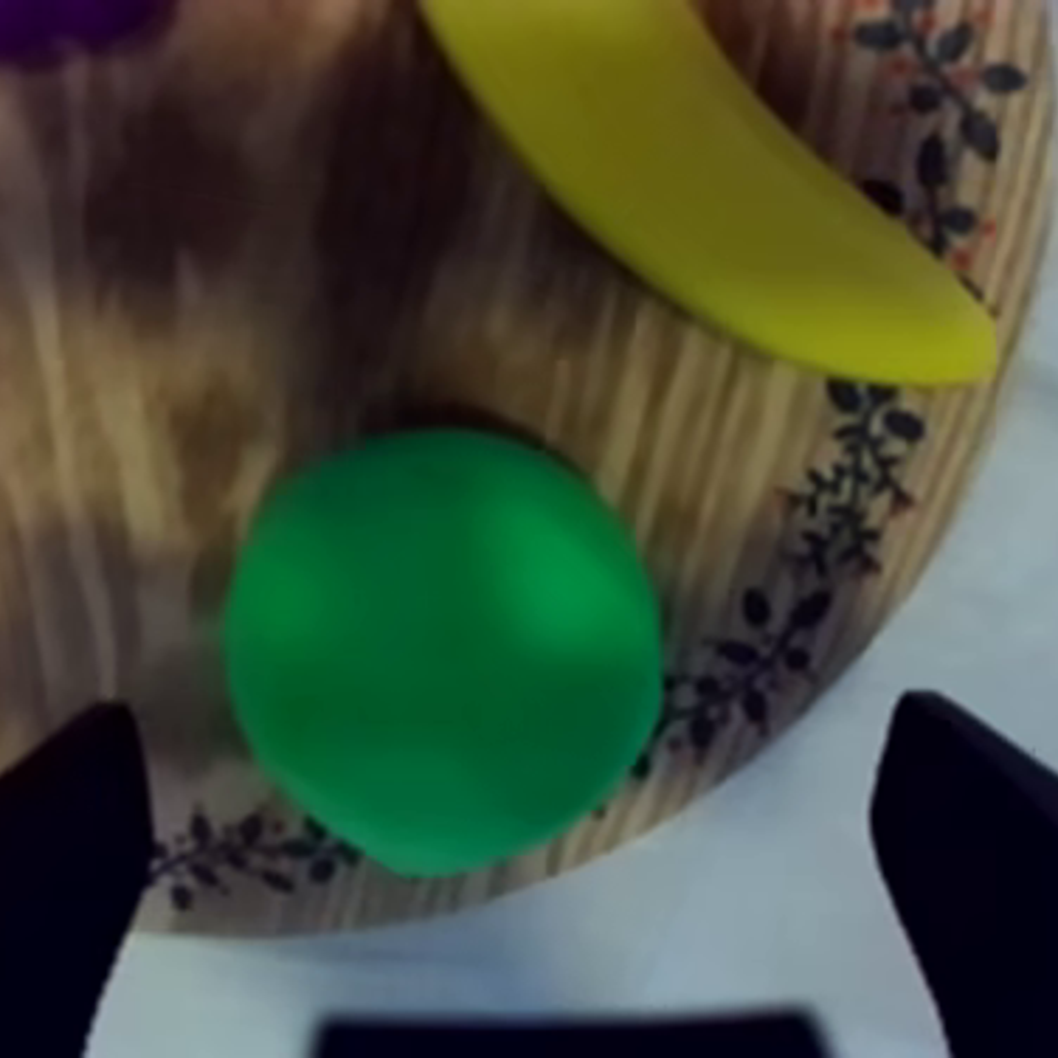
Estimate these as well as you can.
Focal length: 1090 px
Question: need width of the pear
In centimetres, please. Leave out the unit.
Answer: 6.7

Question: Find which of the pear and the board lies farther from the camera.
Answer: board

